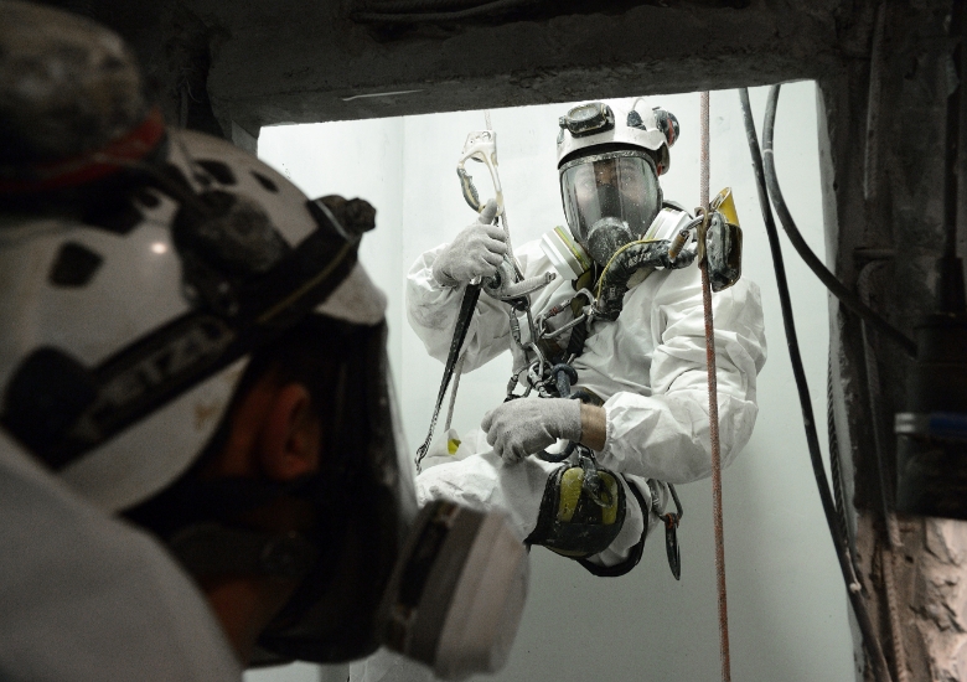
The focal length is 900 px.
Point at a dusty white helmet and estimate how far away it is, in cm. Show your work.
Pixel: (618, 130)
Edges: (560, 129), (677, 132)
Size in pixels = √((677 − 560)² + (132 − 129)²) = 117 px
Actual size ≈ 23.0 cm
Depth = focal length × actual size / size in pixels = 900 × 23.0 / 117 = 176.9 cm
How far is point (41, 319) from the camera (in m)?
0.735
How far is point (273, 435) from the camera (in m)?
0.803
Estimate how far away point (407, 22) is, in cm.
112.5
